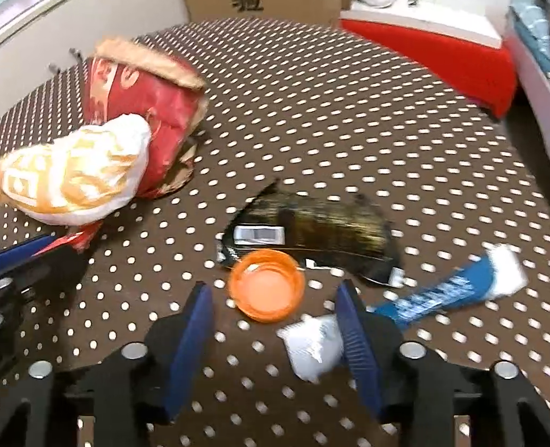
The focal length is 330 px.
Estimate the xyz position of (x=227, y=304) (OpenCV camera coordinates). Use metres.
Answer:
(-0.021, 0.036, 0.141)

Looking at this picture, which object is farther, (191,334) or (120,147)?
(120,147)

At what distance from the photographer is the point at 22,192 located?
0.135 m

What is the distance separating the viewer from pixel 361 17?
107.1 centimetres

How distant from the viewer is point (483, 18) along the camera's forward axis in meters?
1.042

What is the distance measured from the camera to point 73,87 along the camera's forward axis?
28.5 centimetres

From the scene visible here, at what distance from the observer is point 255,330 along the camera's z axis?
133mm

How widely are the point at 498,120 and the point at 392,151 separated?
56.89 inches

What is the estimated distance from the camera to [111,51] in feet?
0.558

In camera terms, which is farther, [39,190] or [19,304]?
[39,190]

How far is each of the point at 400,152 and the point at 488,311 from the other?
10.3 cm

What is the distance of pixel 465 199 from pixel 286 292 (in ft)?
0.359

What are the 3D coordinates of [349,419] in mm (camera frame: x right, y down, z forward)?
(28, 75, 108)

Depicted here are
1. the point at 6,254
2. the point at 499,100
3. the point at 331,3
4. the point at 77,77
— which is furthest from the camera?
the point at 499,100

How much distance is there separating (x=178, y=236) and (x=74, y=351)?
83mm

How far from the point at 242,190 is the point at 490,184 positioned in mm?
144

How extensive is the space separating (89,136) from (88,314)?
87 mm

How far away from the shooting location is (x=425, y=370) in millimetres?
68

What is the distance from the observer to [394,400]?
0.206ft

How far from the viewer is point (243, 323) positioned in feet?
0.443

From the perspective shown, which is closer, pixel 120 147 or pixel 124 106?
pixel 120 147

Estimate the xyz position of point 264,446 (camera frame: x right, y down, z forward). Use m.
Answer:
(-0.004, 0.086, 0.105)

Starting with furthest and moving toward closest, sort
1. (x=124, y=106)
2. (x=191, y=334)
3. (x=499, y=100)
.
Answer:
(x=499, y=100), (x=124, y=106), (x=191, y=334)
